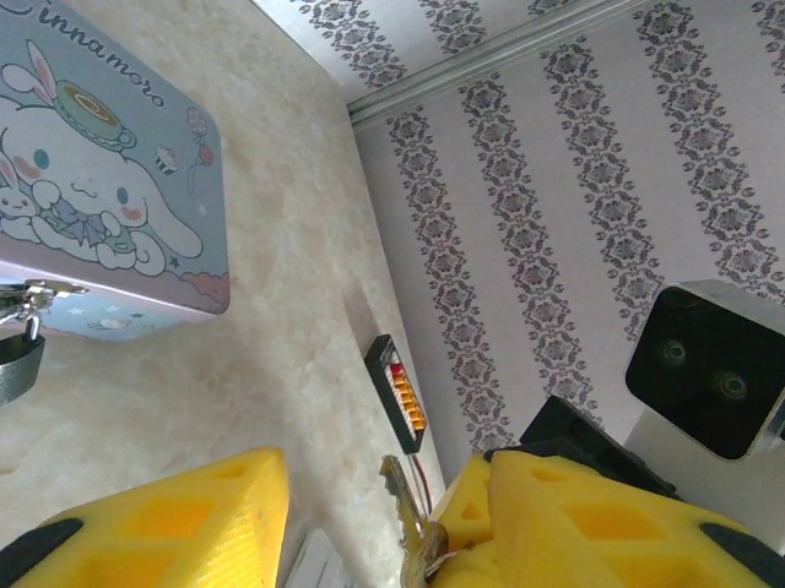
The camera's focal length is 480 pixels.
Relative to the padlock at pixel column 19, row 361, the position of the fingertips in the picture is lower.
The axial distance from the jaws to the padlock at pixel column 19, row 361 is 96mm.
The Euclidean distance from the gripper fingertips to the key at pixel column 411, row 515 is 17mm.
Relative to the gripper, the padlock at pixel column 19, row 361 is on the left.
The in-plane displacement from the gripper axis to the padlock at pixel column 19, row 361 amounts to 153mm to the left and 39mm down.
